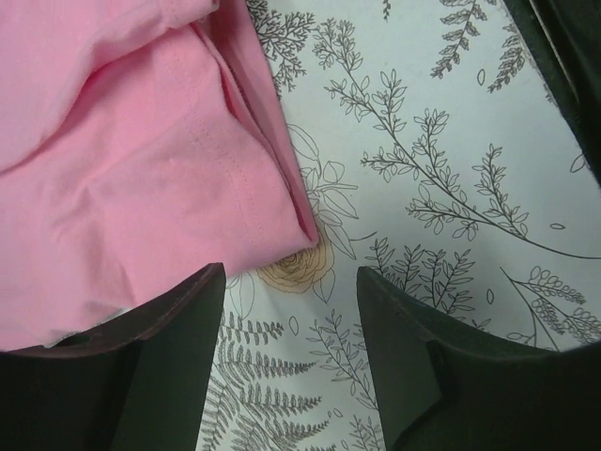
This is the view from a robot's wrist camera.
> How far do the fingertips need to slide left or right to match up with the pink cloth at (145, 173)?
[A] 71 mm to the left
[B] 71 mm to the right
[A]
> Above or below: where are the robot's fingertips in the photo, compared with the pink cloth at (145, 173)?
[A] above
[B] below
[B]
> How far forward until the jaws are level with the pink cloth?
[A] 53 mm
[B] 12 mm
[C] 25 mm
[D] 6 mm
[A]
